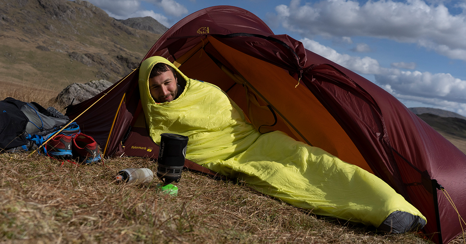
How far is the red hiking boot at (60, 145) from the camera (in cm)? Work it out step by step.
Endpoints: (45, 146), (71, 146)
Actual size ≈ 24.1 cm
Size in pixels = 71 − 45 = 26 px
Focal length ≈ 300 px
Depth = focal length × actual size ÷ size in pixels = 300 × 24.1 ÷ 26 = 278.1 cm
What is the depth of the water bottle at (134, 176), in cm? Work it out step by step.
Endpoints: (115, 176), (153, 176)
Actual size ≈ 29.6 cm
Size in pixels = 153 − 115 = 38 px
Depth = focal length × actual size ÷ size in pixels = 300 × 29.6 ÷ 38 = 233.7 cm
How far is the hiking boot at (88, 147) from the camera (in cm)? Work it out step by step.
Endpoints: (77, 132), (95, 162)
Actual size ≈ 32.8 cm
Size in pixels = √((95 − 77)² + (162 − 132)²) = 35 px
Depth = focal length × actual size ÷ size in pixels = 300 × 32.8 ÷ 35 = 281.1 cm
